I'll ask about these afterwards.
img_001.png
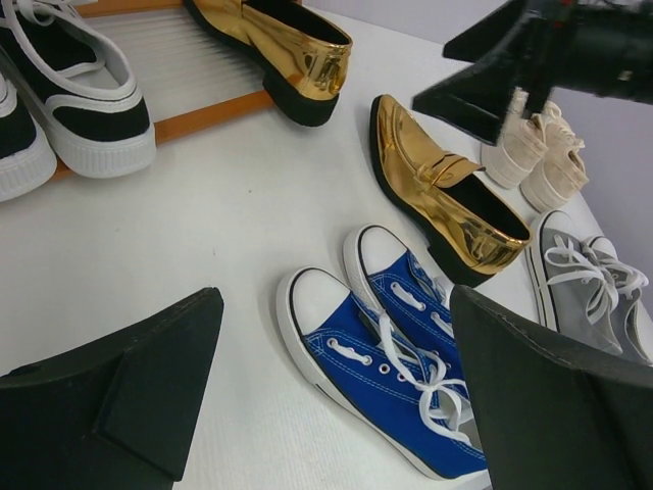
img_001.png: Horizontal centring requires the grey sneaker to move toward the left.
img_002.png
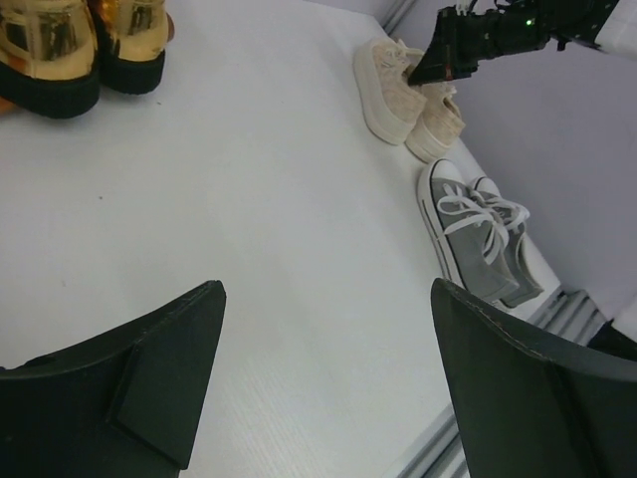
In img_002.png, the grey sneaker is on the right.
